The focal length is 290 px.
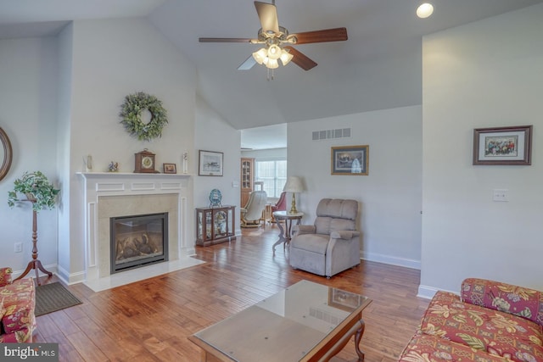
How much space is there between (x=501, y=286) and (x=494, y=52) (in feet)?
7.49

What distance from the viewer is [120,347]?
7.40 ft

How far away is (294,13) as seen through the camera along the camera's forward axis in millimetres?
3314

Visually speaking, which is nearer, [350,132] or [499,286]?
[499,286]

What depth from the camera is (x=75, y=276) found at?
11.7 ft

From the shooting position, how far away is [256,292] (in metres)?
3.33

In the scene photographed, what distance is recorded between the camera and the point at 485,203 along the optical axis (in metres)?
2.93

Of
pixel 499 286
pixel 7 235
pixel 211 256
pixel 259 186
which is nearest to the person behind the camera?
pixel 499 286

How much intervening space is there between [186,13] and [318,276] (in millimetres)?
3988

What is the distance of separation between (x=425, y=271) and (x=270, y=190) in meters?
7.26

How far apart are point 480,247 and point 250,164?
6416 millimetres

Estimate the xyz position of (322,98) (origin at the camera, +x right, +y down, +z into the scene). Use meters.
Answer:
(0.85, -1.36, 4.72)

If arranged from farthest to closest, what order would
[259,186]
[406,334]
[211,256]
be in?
[259,186] → [211,256] → [406,334]

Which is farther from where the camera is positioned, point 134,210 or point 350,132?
point 350,132

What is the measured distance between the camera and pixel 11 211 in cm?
361

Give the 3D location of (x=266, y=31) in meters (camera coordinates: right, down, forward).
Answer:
(-0.04, -1.21, 2.31)

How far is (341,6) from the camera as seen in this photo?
308 centimetres

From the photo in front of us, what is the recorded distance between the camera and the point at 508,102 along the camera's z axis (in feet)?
9.18

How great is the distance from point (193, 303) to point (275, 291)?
939 mm

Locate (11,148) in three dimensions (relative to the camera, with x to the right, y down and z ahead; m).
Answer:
(-3.25, -0.40, 3.57)

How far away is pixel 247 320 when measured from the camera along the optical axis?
194 centimetres

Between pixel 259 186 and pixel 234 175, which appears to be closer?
pixel 234 175

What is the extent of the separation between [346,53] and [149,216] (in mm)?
3578
